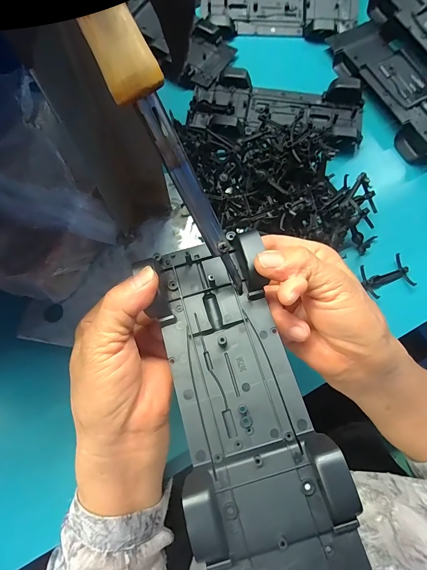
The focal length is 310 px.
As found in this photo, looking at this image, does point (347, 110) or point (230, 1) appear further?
point (230, 1)

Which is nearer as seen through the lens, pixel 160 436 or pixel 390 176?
pixel 160 436

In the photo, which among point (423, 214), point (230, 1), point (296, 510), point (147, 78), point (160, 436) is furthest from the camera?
point (230, 1)

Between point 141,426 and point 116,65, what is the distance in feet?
0.598

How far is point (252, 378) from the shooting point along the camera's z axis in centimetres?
18.0

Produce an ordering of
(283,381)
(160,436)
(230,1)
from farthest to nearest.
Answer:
(230,1) > (160,436) > (283,381)

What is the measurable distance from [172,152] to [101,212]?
0.522ft

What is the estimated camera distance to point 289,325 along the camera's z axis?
19.7 centimetres

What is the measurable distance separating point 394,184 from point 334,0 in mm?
249

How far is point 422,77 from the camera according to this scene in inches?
14.31

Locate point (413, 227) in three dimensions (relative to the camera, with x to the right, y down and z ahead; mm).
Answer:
(236, -67, 371)

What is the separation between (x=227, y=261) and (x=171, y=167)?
2.41 inches

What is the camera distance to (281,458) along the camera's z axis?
15.9cm

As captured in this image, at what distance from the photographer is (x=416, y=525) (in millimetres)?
215

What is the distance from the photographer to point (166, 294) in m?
0.202

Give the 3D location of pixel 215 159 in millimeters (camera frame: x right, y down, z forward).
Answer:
(3, -125, 322)

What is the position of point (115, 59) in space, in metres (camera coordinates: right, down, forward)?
(-0.038, -0.086, 0.125)

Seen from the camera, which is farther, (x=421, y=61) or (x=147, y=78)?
(x=421, y=61)

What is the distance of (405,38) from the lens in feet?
1.243

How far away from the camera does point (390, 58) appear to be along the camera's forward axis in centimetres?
37.5

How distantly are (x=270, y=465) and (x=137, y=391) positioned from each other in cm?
8.5

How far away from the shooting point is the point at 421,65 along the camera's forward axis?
36.9 centimetres

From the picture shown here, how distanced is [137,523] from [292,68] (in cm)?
49.0
